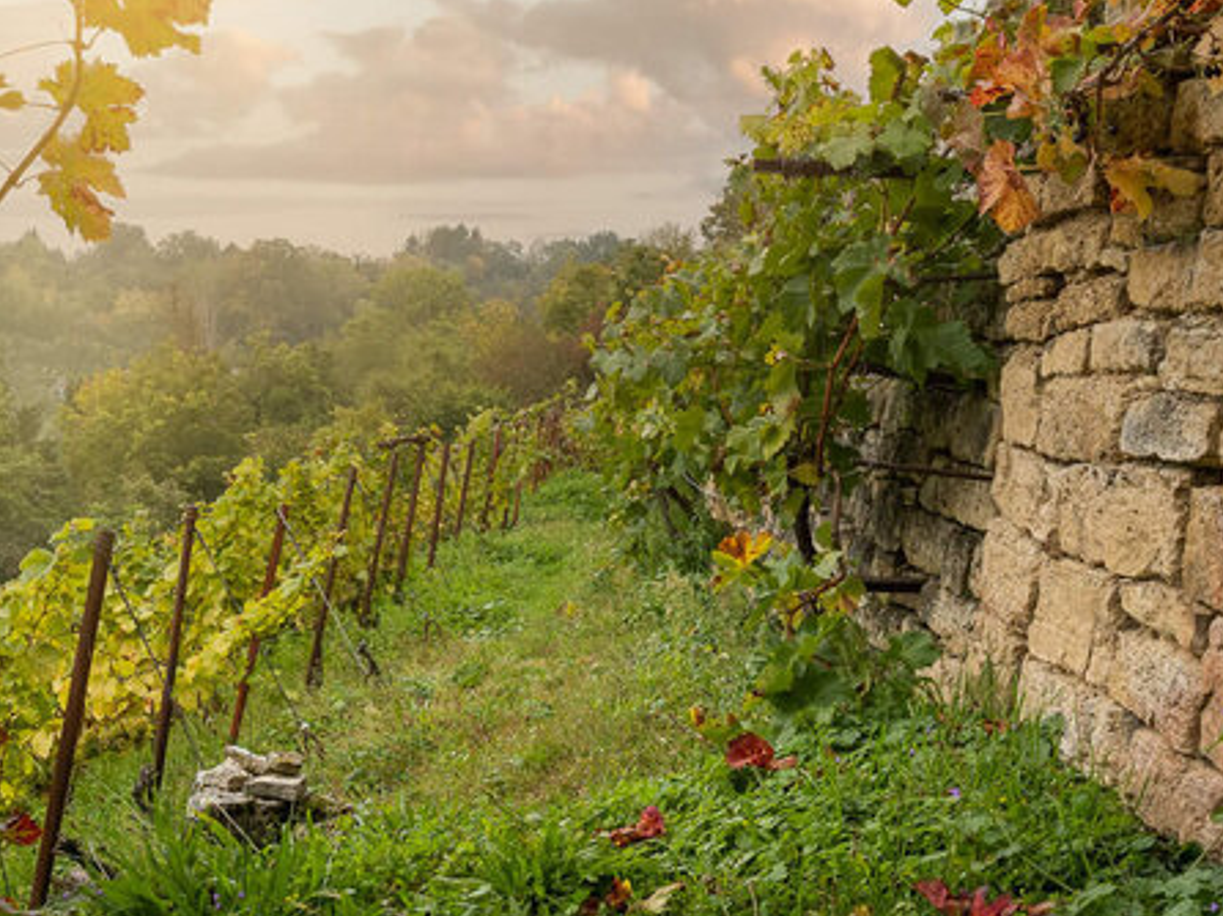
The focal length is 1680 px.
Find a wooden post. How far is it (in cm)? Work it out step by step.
Location: (72, 717)
Edge pixels: (34, 911), (108, 533)
Apparent size = sqrt((108 - 34)^2 + (911 - 533)^2) = 385 px
True size: about 100.8 cm
Depth = focal length * true size / apparent size = 1680 * 100.8 / 385 = 439.9 cm
